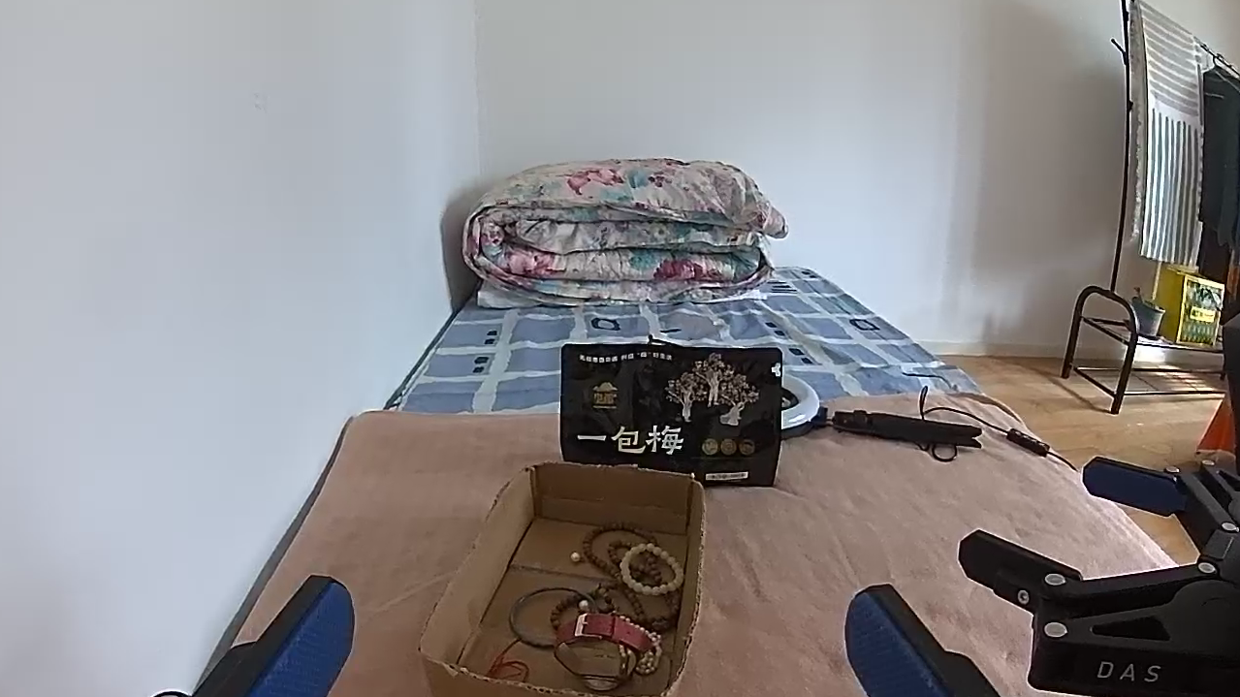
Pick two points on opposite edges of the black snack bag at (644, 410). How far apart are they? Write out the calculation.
True size ≈ 23.3 cm
Edges: (561, 407), (779, 417)
Size in the image = √((779 - 561)² + (417 - 407)²) = 218 px
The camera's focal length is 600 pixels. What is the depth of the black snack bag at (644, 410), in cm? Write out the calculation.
Distance = focal length × true size / size in the image = 600 × 23.3 / 218 = 64.1 cm
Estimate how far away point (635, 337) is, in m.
1.139
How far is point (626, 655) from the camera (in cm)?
40.4
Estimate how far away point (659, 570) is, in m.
0.508
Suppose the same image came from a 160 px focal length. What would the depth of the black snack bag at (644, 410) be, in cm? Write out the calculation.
Distance = focal length × true size / size in the image = 160 × 23.3 / 218 = 17.1 cm
